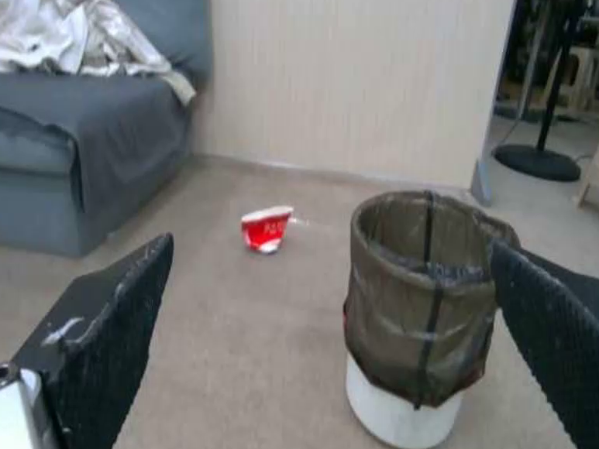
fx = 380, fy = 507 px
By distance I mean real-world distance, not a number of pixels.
Between the point at 290,142 and the point at 496,16, the distance is 3 feet.
Between the point at 322,312 and the point at 496,16, the one more in the foreground is the point at 322,312.
The image puts the point at 408,38 at a depth of 5 feet.
The camera is separated from the point at 582,157 by 7 feet.
The point at 322,312 and the point at 350,174 sit about 3 feet from each other.
Measured point to point, the point at 125,179 and the point at 582,157 are 8 feet apart.
Of the pair the point at 290,142 and the point at 125,179, the one farther out is the point at 290,142.
The scene depth at the point at 350,174 is 5 feet.
